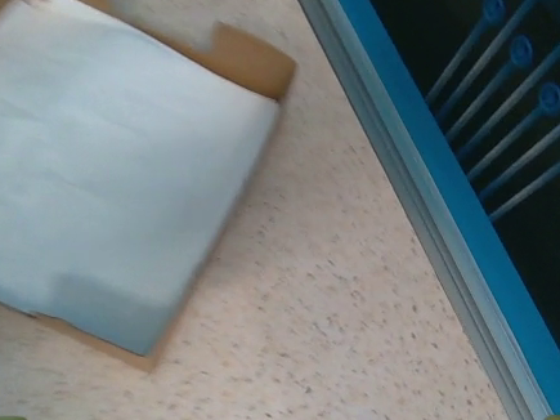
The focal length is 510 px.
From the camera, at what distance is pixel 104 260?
293mm

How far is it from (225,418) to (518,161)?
254 millimetres

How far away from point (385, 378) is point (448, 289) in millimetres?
83

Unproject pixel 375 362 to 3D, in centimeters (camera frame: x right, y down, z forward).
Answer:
(6.0, 9.7, 31.2)

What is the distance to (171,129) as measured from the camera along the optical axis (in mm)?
335

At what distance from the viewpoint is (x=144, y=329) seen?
28.0 centimetres

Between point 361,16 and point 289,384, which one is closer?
point 289,384

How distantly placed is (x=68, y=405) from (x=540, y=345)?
310 mm

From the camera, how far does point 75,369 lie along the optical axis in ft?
0.920

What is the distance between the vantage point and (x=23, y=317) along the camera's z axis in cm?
28.8

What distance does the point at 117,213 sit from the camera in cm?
30.5

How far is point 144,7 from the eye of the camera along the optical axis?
1.332ft

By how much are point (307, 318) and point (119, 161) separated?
0.154 metres

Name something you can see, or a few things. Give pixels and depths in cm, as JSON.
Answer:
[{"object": "napkin tray", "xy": [70, 160], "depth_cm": 31.4}]

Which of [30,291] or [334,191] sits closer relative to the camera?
[30,291]

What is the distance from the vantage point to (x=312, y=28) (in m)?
0.449

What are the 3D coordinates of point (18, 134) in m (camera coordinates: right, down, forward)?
(-0.162, -0.046, 0.315)

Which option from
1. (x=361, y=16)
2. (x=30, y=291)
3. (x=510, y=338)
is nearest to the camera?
(x=30, y=291)
